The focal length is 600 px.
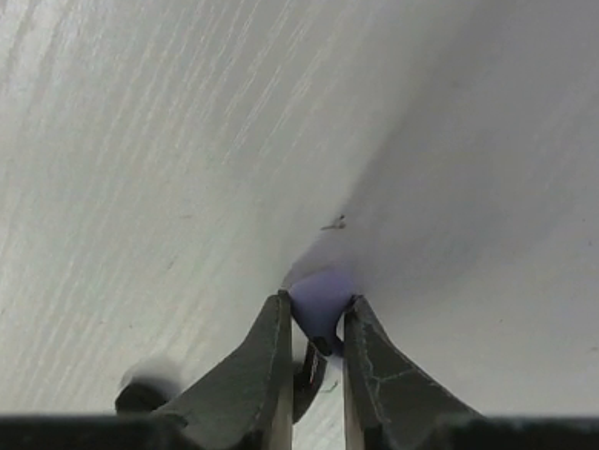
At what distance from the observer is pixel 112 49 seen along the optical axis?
0.396 feet

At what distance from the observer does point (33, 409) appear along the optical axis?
18.3 centimetres

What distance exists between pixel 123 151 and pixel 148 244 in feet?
0.082

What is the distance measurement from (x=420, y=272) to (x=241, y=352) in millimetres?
59

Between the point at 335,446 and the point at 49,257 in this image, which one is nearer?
the point at 49,257

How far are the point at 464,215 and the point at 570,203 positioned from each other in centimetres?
2.4

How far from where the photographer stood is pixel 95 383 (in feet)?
0.573

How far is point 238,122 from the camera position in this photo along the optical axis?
12.8 cm

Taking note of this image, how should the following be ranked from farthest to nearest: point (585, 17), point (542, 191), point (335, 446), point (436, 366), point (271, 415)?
point (335, 446), point (436, 366), point (542, 191), point (585, 17), point (271, 415)

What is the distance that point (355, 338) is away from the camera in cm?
11.1

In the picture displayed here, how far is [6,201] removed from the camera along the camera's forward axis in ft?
0.466

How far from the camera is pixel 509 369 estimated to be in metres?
0.163

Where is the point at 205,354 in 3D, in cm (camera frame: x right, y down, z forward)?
(-2.6, 3.6, 16.6)

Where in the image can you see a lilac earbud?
(321, 289)

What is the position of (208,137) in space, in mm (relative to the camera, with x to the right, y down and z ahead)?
(-19, -19, 130)

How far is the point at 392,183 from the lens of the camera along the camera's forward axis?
13.3 cm

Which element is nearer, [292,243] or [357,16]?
[357,16]

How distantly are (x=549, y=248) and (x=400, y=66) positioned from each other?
58 millimetres
